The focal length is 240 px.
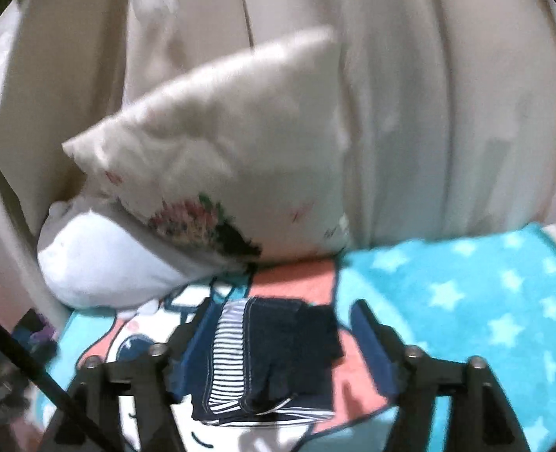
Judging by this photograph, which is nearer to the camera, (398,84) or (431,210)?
(398,84)

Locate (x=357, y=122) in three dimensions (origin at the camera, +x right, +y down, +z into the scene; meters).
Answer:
(0.097, -0.130, 0.268)

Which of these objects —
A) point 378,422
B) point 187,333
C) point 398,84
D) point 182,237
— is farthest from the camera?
point 182,237

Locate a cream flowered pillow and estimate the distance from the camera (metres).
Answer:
[240, 155], 0.217 metres

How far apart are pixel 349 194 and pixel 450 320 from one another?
0.23m

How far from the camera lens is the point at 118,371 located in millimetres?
62

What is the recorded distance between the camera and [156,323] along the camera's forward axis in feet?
1.10

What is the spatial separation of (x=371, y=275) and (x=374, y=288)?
0.076 ft

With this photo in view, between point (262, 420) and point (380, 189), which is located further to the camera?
point (380, 189)

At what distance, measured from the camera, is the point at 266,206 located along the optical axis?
26.4 cm

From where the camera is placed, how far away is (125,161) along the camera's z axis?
0.748 feet

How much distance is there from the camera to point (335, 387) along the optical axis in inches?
8.49

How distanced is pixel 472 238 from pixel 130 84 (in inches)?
24.63

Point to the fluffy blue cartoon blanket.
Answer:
[502,305]

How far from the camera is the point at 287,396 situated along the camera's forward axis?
187 mm

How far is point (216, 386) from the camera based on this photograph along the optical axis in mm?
203

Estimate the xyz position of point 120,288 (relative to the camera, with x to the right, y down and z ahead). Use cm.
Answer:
(-25.7, 9.8, 32.0)

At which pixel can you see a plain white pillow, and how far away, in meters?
(99, 266), 0.302 meters

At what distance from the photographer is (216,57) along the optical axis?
0.792 ft

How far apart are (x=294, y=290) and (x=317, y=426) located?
7.62 inches
